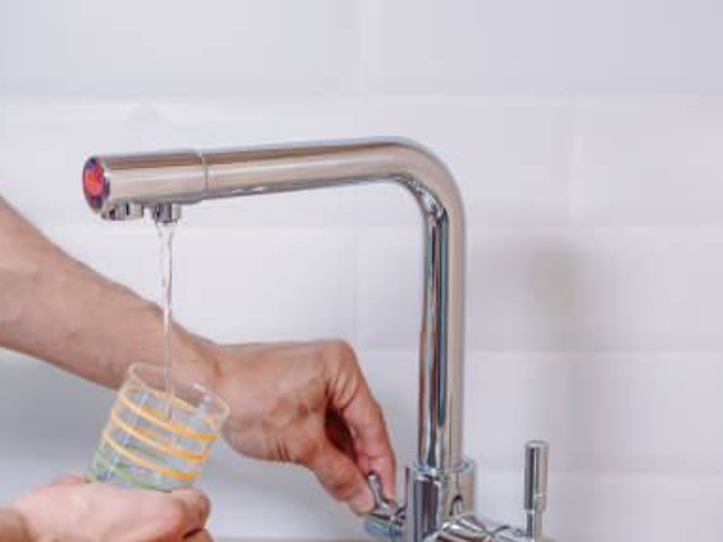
measured depth of the chrome faucet: 1.26 metres
range to the drinking glass: 1.14 metres
the point at [546, 238] depth from viewpoint: 1.38 metres
the point at [501, 272]/the point at [287, 159] farther from lens: the point at [501, 272]
